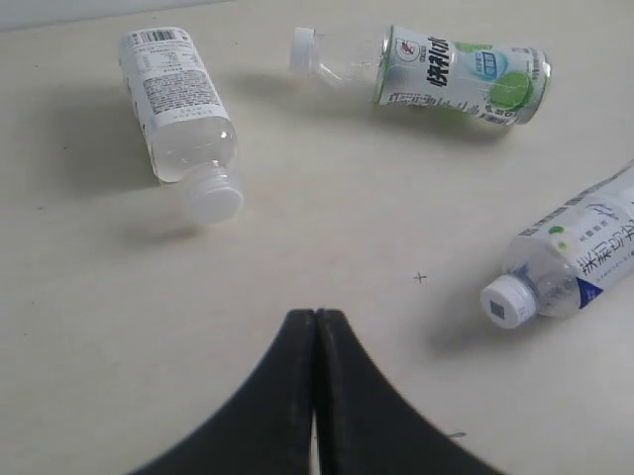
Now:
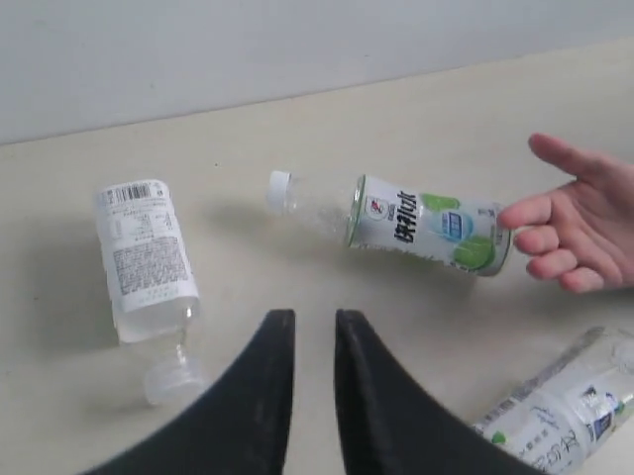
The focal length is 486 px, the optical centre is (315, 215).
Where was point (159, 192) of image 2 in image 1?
[184, 38]
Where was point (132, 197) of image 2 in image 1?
[157, 39]
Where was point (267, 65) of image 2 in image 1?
out of view
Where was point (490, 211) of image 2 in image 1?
[524, 49]
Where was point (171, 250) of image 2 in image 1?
[201, 81]
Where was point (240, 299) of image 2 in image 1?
[271, 150]
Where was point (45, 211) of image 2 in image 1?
[69, 80]
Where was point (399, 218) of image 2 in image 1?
[431, 59]
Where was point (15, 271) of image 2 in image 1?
[43, 127]
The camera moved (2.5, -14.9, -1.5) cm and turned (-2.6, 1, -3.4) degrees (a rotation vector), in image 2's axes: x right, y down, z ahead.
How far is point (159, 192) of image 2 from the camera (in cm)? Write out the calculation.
Match in image 1: (184, 38)
Lens distortion: small
Without the rotation = (184, 38) rotated by (2.6, -1, 3.4) degrees = (184, 4)
Parallax in y = 4 - 192 = -188 px
Pixels from centre = 4 - 215 = -211 px
Depth = (focal length · move down - pixels from centre · move ahead) / parallax = (486 · (-14.9) - (-211) · (-1.5)) / (-188) = (-7241.4 - 316.5) / (-188) = -7557.9 / (-188) = 40.2 cm
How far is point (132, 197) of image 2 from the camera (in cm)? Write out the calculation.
Match in image 1: (157, 39)
Lens distortion: small
Without the rotation = (157, 39) rotated by (2.6, -1, 3.4) degrees = (156, 3)
Parallax in y = 3 - 197 = -194 px
Pixels from centre = 3 - 215 = -212 px
Depth = (focal length · move down - pixels from centre · move ahead) / parallax = (486 · (-14.9) - (-212) · (-1.5)) / (-194) = (-7241.4 - 318) / (-194) = -7559.4 / (-194) = 39.0 cm
